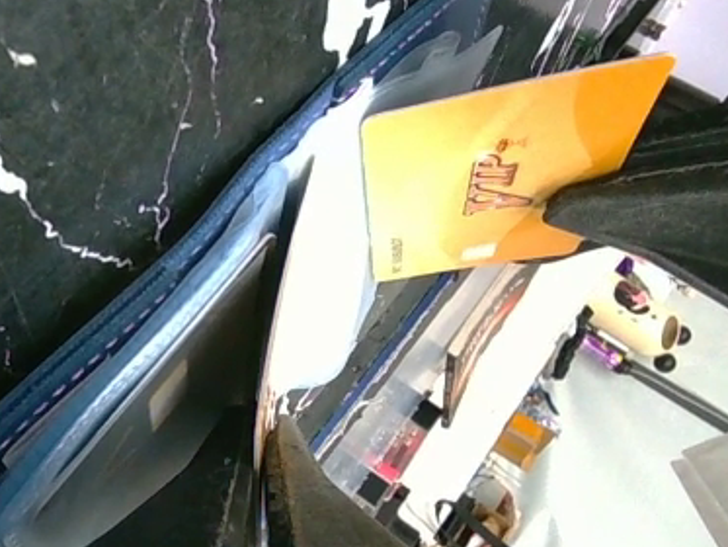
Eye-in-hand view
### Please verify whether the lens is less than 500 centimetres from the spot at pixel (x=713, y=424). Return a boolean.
true

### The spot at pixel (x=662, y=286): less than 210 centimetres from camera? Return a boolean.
false

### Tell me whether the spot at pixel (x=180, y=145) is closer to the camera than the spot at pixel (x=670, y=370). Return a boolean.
true

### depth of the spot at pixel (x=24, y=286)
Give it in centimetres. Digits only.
8.1

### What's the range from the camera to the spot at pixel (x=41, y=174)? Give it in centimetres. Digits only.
7.4

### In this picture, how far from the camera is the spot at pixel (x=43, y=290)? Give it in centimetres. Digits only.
8.5

